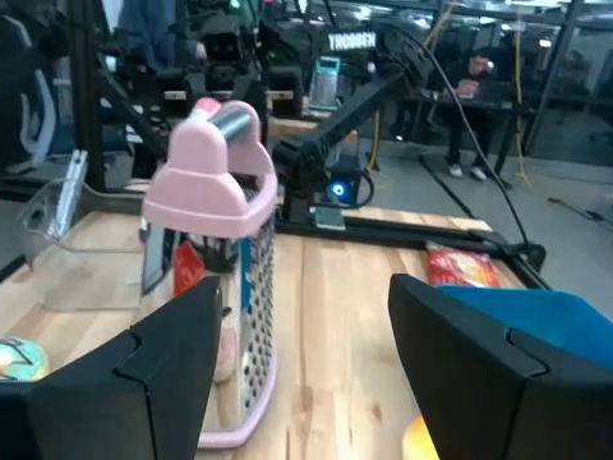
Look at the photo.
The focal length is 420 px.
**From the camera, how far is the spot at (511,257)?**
72.3 cm

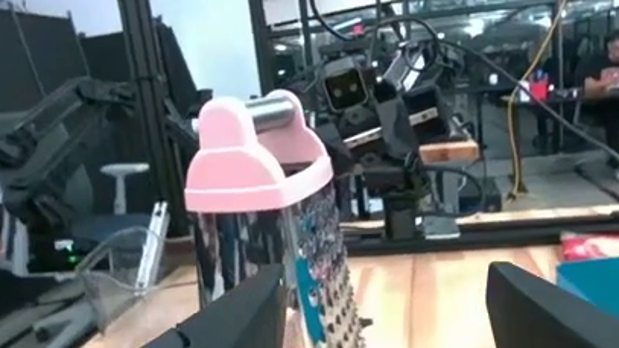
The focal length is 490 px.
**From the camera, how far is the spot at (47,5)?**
376.3 cm

